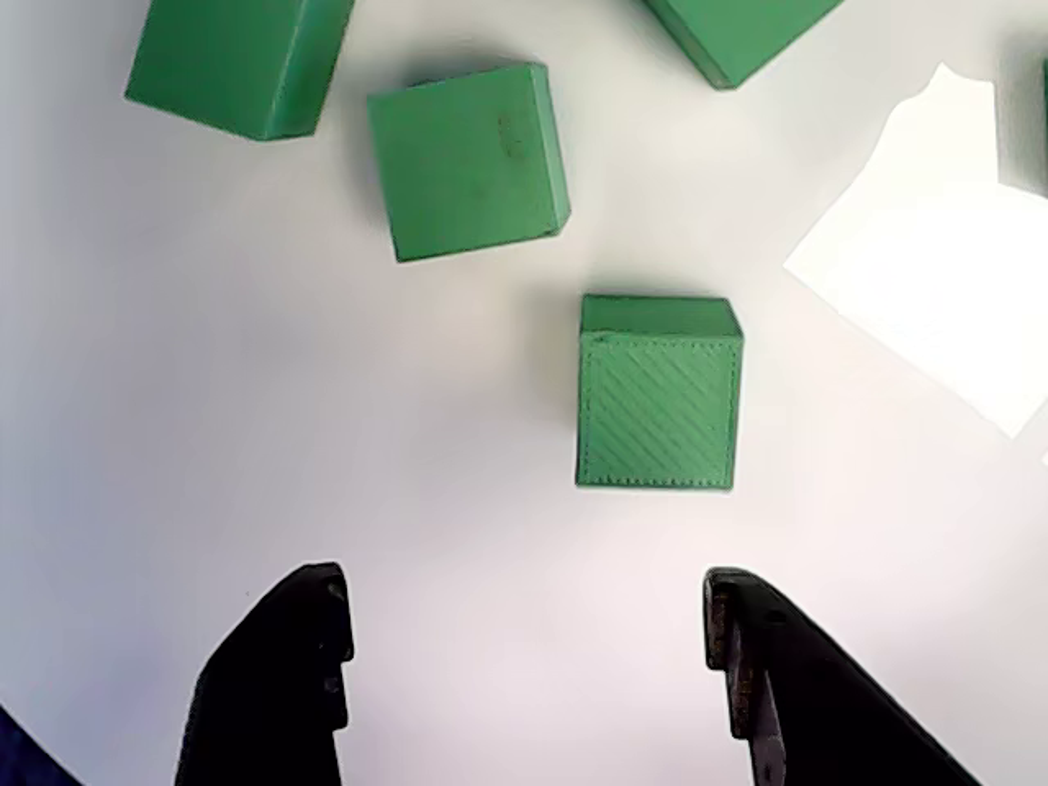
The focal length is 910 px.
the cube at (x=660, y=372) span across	2 cm
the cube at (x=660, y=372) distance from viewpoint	12 cm
